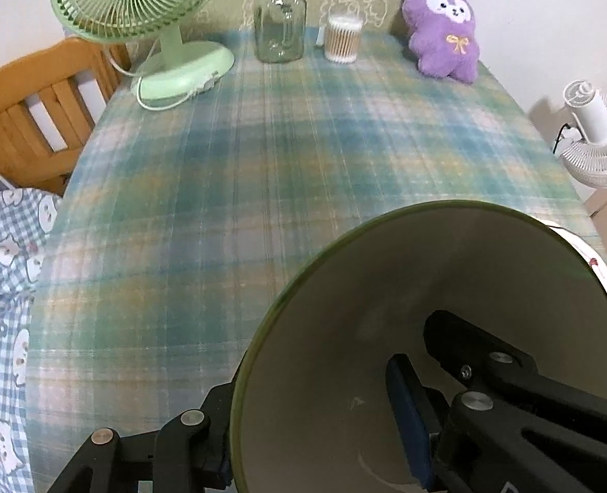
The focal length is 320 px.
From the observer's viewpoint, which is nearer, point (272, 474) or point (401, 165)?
point (272, 474)

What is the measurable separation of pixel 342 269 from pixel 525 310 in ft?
0.242

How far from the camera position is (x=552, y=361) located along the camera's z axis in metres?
0.087

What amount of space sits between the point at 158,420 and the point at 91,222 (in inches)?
8.58

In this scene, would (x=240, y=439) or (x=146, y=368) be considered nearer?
(x=240, y=439)

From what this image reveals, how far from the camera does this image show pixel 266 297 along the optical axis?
0.252 meters

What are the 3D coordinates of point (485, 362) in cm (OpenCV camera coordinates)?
(4.9, 3.1, 7.0)

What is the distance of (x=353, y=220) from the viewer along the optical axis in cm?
29.2

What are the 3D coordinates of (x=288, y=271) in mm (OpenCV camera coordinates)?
(-13, 21, 264)

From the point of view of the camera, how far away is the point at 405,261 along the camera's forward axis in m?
0.098

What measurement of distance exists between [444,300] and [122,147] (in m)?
0.398

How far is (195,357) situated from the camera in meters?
0.226

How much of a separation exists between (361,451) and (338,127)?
34.0 centimetres

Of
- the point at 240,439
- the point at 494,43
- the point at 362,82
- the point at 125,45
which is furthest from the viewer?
the point at 494,43

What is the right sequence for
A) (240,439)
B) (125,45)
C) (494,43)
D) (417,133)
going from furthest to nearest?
(494,43) > (125,45) > (417,133) > (240,439)

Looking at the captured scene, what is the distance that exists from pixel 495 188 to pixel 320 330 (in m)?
0.336

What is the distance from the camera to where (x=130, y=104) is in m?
0.393

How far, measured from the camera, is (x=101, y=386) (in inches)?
8.15

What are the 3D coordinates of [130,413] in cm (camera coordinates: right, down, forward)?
(-14.2, 12.8, 19.9)

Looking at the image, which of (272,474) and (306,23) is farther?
(306,23)

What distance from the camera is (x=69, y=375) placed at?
20.8cm

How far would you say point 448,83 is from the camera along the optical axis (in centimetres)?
44.6

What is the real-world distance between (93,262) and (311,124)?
0.287m
